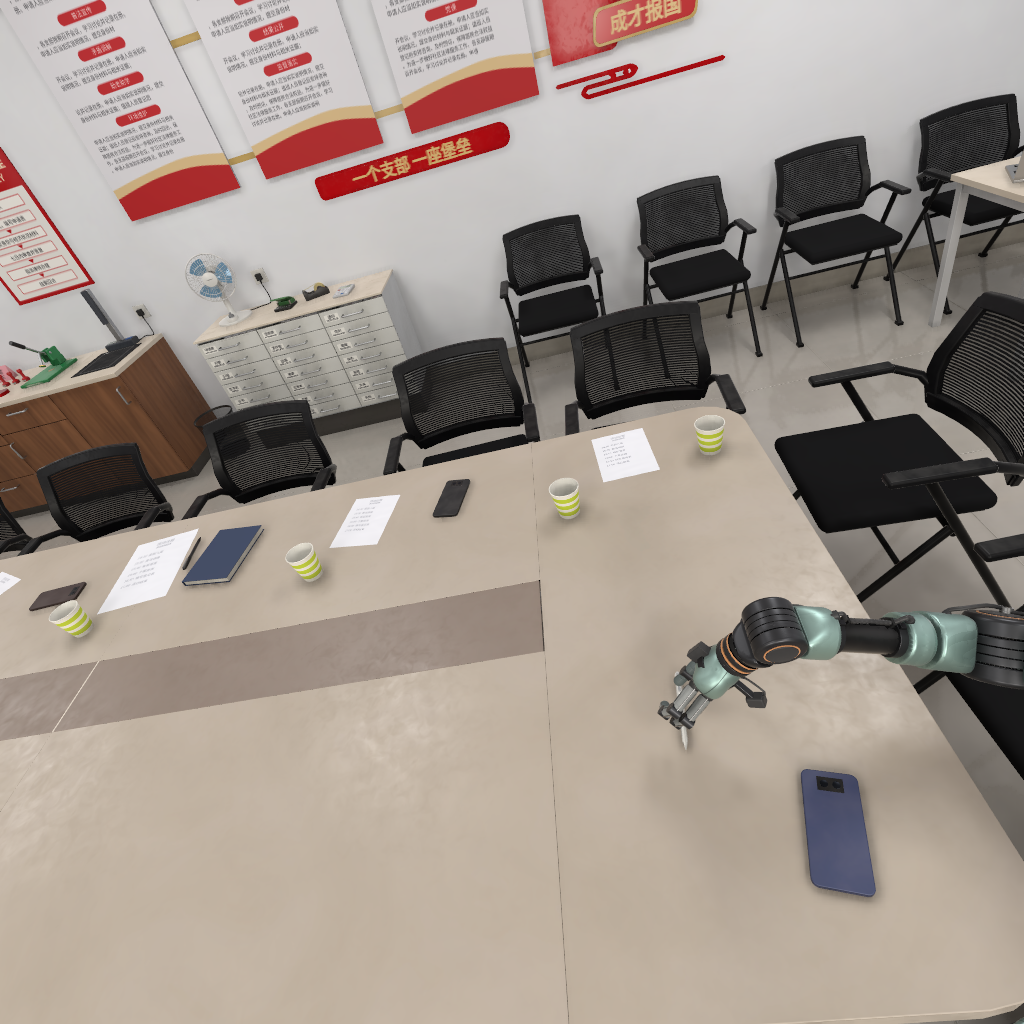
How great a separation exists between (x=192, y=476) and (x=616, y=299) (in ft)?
9.913

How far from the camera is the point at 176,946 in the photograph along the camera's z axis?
2.948ft

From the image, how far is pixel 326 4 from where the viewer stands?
276.2cm

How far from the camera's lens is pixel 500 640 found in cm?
119.7

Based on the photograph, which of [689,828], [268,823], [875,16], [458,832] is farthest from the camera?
[875,16]

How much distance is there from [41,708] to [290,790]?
2.629ft

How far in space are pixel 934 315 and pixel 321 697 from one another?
3430 mm

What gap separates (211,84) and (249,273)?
36.98 inches

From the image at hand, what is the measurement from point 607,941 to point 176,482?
13.079ft

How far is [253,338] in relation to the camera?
3.381 m

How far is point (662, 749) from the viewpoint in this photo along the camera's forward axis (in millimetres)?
942

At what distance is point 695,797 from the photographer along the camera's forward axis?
0.874 metres

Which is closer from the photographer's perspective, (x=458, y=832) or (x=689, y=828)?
(x=689, y=828)

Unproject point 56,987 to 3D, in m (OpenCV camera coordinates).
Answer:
(-0.706, 0.737, 0.897)

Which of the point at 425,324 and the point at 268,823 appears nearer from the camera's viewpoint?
the point at 268,823

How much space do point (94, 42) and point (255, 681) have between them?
3441 millimetres

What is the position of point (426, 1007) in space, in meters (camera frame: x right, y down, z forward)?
(-0.113, 0.653, 0.762)

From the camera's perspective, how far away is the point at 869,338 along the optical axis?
3096mm

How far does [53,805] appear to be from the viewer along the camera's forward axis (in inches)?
45.78

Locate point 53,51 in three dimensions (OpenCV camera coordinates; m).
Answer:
(-2.270, -2.280, 2.863)

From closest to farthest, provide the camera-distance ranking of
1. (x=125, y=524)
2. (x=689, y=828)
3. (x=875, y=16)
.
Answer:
(x=689, y=828)
(x=125, y=524)
(x=875, y=16)

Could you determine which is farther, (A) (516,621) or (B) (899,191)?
(B) (899,191)

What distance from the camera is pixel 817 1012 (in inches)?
26.26
